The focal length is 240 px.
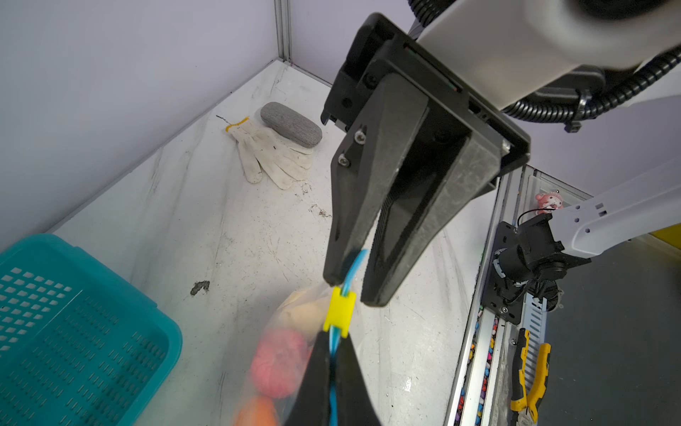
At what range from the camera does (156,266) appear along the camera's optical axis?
0.413 metres

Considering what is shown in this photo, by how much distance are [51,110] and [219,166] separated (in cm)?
24.8

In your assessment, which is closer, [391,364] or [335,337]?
[335,337]

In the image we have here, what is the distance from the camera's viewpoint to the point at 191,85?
553 millimetres

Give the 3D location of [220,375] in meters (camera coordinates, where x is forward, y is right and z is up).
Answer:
(0.354, -0.169, -0.229)

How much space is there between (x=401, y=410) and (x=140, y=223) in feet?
1.755

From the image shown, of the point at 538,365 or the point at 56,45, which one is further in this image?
the point at 538,365

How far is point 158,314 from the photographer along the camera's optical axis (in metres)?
0.292

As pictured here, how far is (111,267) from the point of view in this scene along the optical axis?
404 mm

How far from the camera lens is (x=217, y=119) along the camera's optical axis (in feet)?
1.921

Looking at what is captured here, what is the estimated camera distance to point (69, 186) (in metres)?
0.436

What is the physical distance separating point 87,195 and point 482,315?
31.03 inches

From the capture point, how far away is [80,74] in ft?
1.244

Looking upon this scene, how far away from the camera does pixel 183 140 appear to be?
54.6 cm

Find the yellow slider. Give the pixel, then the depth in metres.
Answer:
(339, 311), 0.087 metres

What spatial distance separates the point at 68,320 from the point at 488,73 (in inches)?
22.57

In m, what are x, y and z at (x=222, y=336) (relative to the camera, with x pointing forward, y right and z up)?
(0.377, -0.176, -0.186)

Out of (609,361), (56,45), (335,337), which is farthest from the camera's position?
(609,361)
